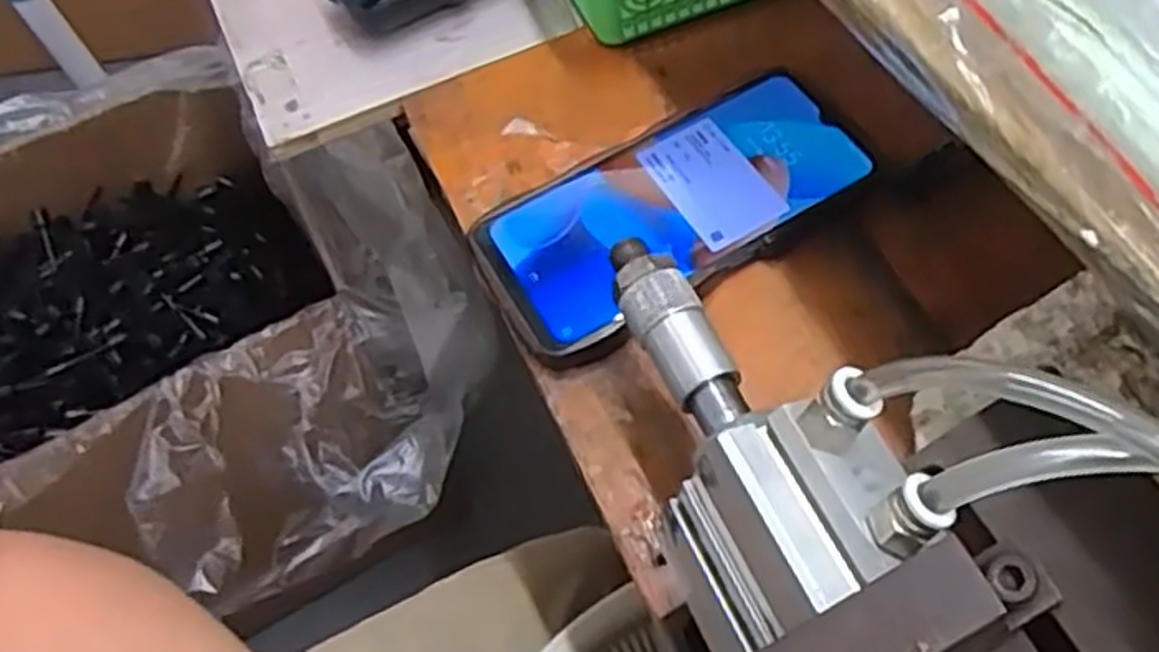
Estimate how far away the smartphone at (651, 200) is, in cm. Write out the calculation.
Edges: (500, 305), (843, 129)
Physical size parallel to the image plane ≈ 16.1 cm
Apparent size = sqrt((843 - 500)^2 + (305 - 129)^2) = 386 px
Focal length ≈ 950 px
Distance from the camera = focal length * physical size / apparent size = 950 * 16.1 / 386 = 39.6 cm
